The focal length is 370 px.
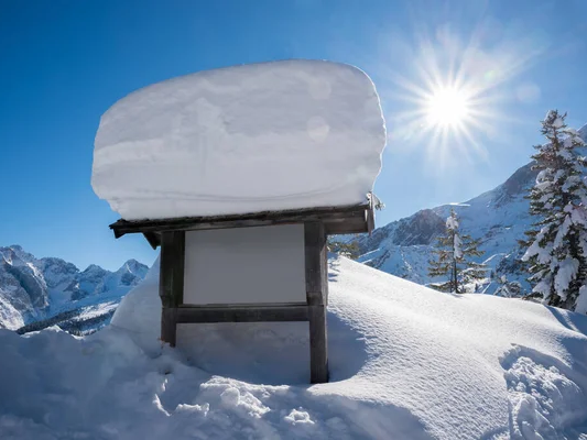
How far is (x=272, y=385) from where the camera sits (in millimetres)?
4667

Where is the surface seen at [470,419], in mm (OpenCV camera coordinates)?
(2185, 2468, 4539)

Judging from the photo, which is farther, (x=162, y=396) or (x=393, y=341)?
(x=393, y=341)

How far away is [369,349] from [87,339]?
392 cm

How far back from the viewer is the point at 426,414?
4182 millimetres

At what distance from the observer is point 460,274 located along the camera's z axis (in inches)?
1105

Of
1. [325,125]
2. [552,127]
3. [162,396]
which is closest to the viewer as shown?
[162,396]

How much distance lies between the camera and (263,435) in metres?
3.52

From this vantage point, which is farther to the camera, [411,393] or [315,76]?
[315,76]

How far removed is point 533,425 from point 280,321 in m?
3.91

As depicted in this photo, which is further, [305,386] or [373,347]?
[373,347]

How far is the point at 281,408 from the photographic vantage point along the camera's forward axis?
13.0 feet

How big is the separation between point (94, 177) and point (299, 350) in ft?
13.8

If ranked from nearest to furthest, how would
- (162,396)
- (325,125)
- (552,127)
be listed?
1. (162,396)
2. (325,125)
3. (552,127)

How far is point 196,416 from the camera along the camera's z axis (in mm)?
3636

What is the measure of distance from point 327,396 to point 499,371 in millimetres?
4059

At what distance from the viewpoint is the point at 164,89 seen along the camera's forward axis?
5703 millimetres

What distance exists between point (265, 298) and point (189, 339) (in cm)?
152

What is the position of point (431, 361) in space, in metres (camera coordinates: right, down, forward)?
(2.07, 2.13, 5.53)

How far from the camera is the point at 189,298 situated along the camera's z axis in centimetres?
583

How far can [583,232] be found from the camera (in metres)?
14.9

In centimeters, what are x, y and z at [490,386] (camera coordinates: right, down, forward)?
(300, 255, 561)

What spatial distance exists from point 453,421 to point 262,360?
8.97 ft
